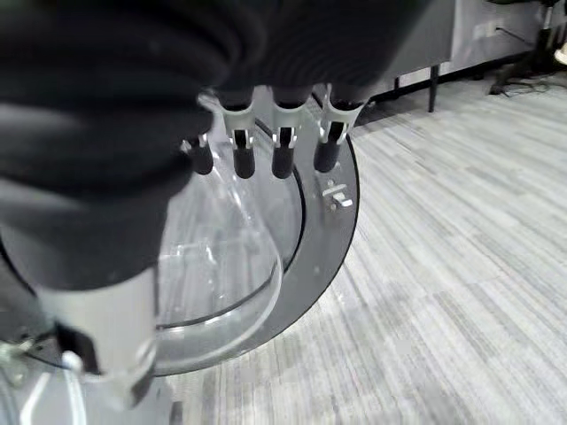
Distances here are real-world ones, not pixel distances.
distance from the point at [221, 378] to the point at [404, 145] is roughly 122.5 cm
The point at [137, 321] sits 9.6 cm from the camera.
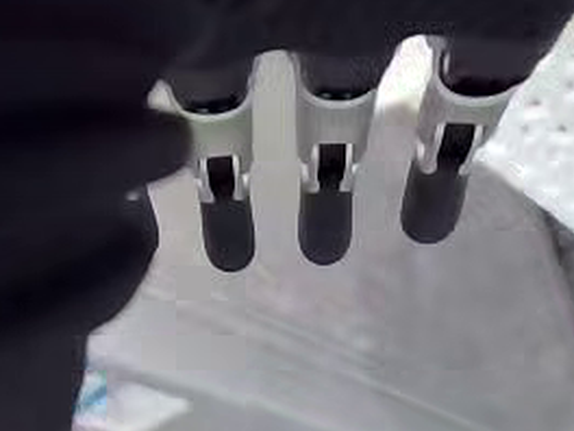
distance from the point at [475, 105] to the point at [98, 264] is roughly 9.8 cm
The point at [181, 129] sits 7.2 cm from the camera.
